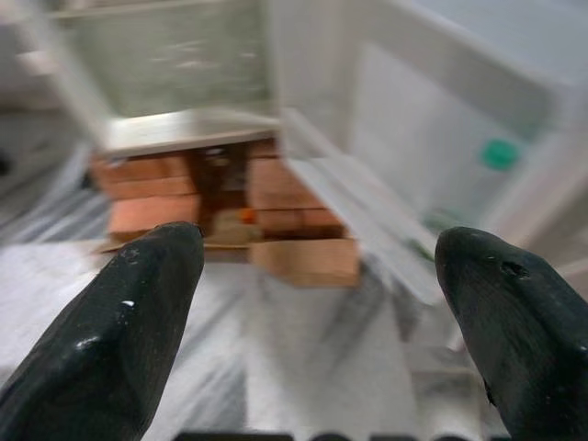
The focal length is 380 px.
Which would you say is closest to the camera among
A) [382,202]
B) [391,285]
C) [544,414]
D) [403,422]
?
[544,414]

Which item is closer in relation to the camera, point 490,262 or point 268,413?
point 490,262

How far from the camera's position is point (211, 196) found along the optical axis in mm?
965

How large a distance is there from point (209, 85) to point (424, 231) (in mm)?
583

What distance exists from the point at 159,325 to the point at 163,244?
16 mm

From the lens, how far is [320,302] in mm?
846

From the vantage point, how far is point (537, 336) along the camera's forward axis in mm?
61

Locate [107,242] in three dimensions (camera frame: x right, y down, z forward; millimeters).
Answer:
(-475, 55, 923)

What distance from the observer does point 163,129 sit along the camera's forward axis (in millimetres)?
800

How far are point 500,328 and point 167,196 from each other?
0.907m

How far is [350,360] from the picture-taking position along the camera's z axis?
783mm

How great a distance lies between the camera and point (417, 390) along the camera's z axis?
748mm

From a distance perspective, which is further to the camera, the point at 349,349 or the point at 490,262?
the point at 349,349

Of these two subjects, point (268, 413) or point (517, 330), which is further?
point (268, 413)

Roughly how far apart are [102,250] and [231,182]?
362 mm

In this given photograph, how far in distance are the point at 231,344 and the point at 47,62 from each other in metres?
0.611

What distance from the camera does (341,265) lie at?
2.806 feet

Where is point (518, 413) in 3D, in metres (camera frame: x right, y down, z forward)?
(0.040, 0.036, 0.068)

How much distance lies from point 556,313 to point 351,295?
813 millimetres

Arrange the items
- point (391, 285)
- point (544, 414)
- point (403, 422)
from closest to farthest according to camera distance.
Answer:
point (544, 414) < point (403, 422) < point (391, 285)

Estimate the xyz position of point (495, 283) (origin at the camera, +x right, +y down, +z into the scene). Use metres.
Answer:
(0.039, 0.012, 0.073)

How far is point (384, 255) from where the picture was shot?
52.7 cm

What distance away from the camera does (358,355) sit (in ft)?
2.589
